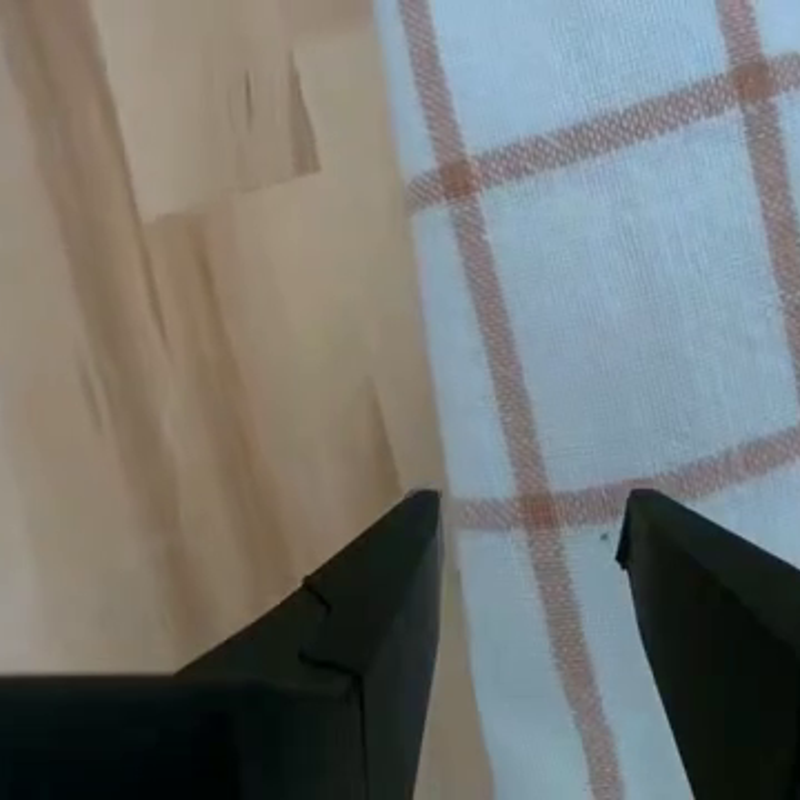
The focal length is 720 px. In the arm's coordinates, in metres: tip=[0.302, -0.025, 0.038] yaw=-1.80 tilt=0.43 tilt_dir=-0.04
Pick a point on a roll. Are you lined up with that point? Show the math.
Roll: at (654, 290)
Going straight down, the gripper lands at: (538, 501)
Gap right in the picture: about 0.025 m
Gap up in the picture: about 0.045 m
Picture right, in the arm's axes = (cos(yaw), sin(yaw)) = (cos(-1.80), sin(-1.80)) = (-0.227, -0.974)
Picture up, in the arm's axes = (-sin(yaw), cos(yaw)) = (0.974, -0.227)
Move = gap right * picture right + gap up * picture up = 0.025 * (-0.227, -0.974) + 0.045 * (0.974, -0.227) = (0.038, -0.035) m
Goal = tip + move = (0.302, -0.025) + (0.038, -0.035) = (0.340, -0.060) m
Distance to move = sqrt(0.038^2 + (-0.035)^2) = 0.052 m
Lined up (within 0.02 m)? 0.052 >= 0.02, so no
